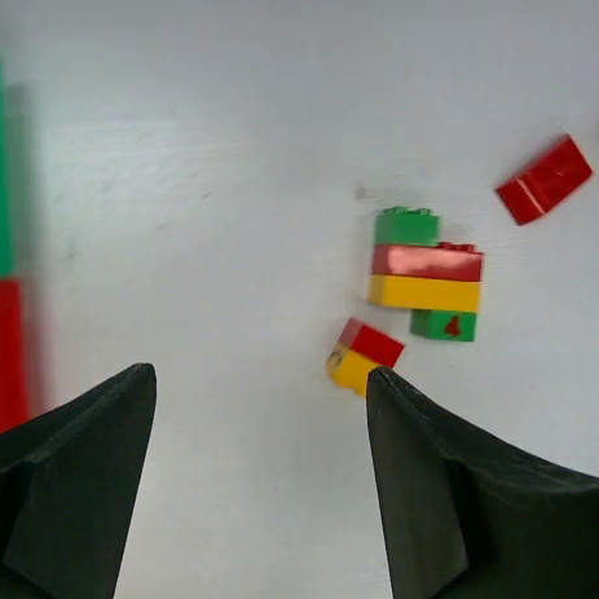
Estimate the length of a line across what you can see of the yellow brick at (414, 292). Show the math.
Physical span ≈ 6.9 cm
Edge pixels: (368, 289), (478, 298)
Span in pixels = sqrt((478 - 368)^2 + (298 - 289)^2) = 110 px
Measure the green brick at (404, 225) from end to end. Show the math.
Physical span ≈ 3.9 cm
Edge pixels: (376, 225), (439, 227)
Span in pixels = sqrt((439 - 376)^2 + (227 - 225)^2) = 63 px
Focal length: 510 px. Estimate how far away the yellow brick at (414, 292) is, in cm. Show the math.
Distance from the camera = focal length * physical span / span in pixels = 510 * 6.9 / 110 = 32.0 cm
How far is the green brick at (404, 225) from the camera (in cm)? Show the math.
Distance from the camera = focal length * physical span / span in pixels = 510 * 3.9 / 63 = 31.6 cm
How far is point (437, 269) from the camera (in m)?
0.313
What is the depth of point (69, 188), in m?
0.311
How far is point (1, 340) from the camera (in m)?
0.282
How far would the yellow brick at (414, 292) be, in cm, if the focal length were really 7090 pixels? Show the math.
Distance from the camera = focal length * physical span / span in pixels = 7090 * 6.9 / 110 = 444.7 cm
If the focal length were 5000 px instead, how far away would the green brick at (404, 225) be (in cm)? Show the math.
Distance from the camera = focal length * physical span / span in pixels = 5000 * 3.9 / 63 = 309.5 cm
